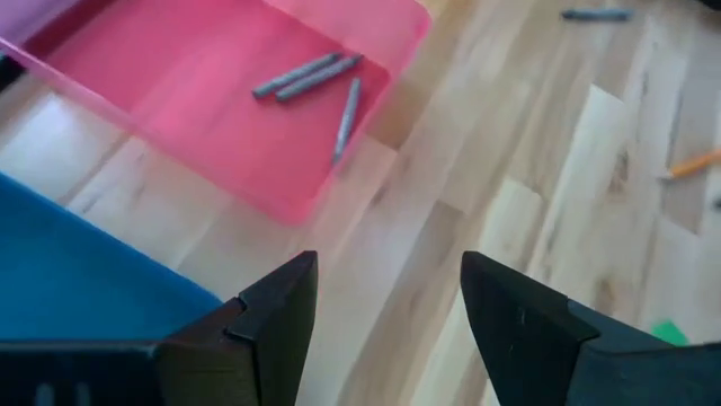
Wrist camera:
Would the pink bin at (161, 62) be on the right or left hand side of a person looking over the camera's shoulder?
Left
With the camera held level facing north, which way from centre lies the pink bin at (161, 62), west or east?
West
